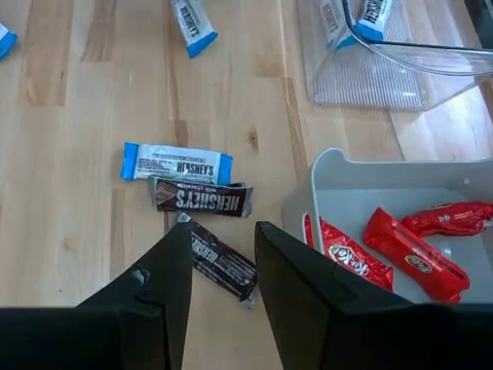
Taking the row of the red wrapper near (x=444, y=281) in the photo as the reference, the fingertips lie above it.
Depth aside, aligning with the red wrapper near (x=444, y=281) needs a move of 17.9 cm right and 10.5 cm down.
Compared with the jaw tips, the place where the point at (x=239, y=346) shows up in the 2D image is lower.
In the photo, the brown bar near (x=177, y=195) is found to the left of the gripper.
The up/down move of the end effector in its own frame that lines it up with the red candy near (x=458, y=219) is 6.7 cm down.
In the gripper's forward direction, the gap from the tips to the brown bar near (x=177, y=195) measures 15.5 cm.
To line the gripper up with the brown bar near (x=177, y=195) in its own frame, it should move 2.9 cm left and 4.9 cm down.
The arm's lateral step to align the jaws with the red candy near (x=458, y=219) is 20.2 cm right.
